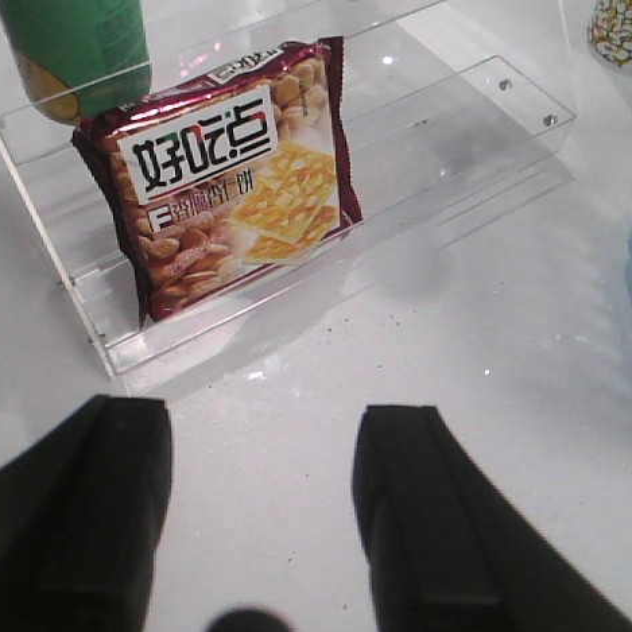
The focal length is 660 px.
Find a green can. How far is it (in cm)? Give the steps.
Pixel: (70, 43)
Edges: (16, 61), (147, 61)
Size in the image = 147 - 16 = 131 px
True size ~ 6.1 cm
Depth = focal length * true size / size in the image = 660 * 6.1 / 131 = 30.7 cm
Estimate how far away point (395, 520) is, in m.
0.083
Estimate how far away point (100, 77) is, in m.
0.314
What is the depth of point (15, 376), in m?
0.368
